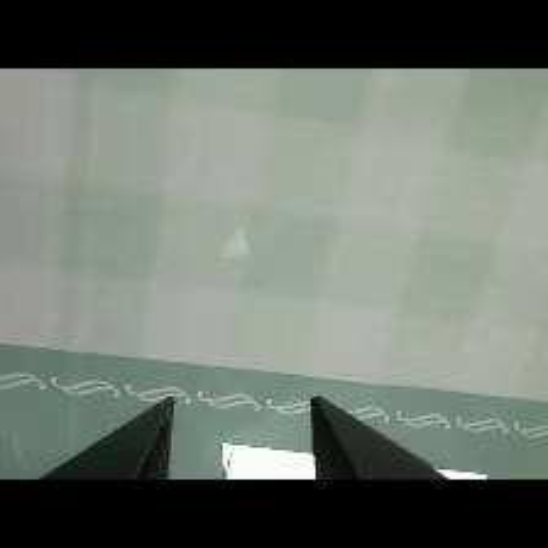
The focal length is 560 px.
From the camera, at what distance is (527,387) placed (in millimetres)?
322

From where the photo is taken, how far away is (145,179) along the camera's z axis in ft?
0.828

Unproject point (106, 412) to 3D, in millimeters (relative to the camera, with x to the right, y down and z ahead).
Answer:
(-69, 57, 295)

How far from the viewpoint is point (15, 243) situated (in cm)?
25.7

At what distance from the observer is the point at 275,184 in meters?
0.260

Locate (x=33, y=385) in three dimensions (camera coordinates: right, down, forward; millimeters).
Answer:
(-104, 41, 284)

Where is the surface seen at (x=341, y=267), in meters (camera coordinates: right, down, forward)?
(0.052, -0.018, 0.280)

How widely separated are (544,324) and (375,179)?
131mm

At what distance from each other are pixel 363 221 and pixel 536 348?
0.428 feet

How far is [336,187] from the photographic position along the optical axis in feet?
0.867

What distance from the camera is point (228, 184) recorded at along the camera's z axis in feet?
0.845

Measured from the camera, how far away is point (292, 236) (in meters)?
0.271

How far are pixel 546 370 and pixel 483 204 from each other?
11.2cm

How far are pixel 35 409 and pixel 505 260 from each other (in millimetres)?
254

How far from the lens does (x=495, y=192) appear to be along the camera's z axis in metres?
0.274

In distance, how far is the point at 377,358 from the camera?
0.303 m
